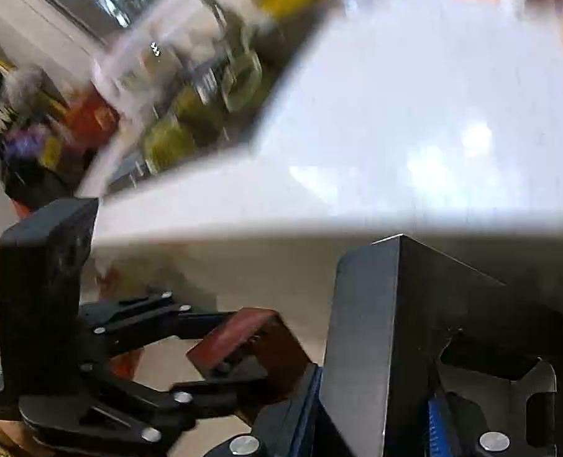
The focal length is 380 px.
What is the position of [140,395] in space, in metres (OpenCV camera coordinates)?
(-0.069, 0.072, 0.156)

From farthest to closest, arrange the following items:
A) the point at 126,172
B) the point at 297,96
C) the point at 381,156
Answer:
the point at 126,172
the point at 297,96
the point at 381,156

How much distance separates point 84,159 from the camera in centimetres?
146.9

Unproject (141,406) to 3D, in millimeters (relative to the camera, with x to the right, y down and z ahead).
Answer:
(-68, 76, 152)

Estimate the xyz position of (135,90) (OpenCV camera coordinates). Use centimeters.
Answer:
(-40.4, -36.8, 92.4)

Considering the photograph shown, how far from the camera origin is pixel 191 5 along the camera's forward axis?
0.843 metres

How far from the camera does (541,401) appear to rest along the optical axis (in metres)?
0.116

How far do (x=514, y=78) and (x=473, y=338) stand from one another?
0.188 meters

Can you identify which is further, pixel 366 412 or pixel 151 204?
pixel 151 204

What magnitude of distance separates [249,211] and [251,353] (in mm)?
148

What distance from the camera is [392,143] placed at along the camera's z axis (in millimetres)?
242

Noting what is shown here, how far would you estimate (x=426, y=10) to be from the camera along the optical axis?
321 mm

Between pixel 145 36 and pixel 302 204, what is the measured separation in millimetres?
908

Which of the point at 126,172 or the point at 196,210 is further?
the point at 126,172

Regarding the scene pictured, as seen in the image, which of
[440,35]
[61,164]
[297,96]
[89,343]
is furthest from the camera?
[61,164]

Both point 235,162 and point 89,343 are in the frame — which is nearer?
point 89,343

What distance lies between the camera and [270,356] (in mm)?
192

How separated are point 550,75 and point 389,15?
231 millimetres

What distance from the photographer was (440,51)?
26.6 cm

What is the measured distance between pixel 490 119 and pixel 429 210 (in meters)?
0.072

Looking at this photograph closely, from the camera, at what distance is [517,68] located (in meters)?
0.204

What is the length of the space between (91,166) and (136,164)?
0.702 metres

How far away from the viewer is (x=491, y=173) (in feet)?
0.585
